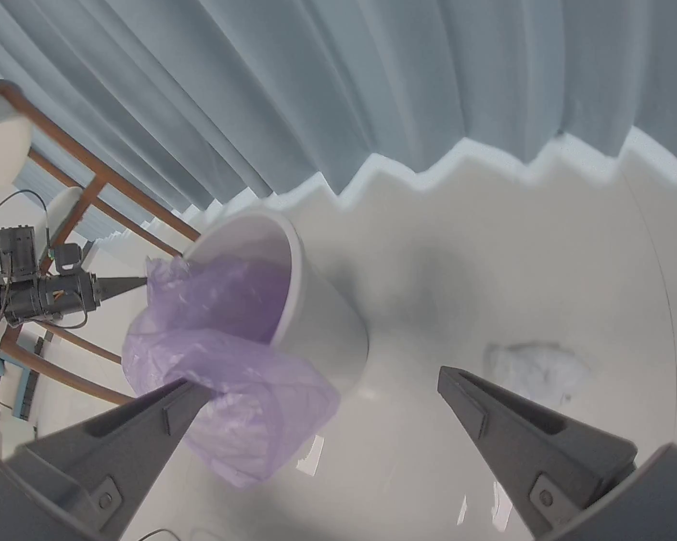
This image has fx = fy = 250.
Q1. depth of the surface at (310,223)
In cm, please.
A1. 59.1

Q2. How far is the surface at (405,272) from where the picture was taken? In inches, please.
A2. 16.7

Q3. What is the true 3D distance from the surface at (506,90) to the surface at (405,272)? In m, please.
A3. 0.348

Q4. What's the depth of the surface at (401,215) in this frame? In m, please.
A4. 0.485

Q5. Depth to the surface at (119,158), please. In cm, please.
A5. 65.6

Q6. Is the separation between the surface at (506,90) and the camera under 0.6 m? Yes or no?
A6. yes

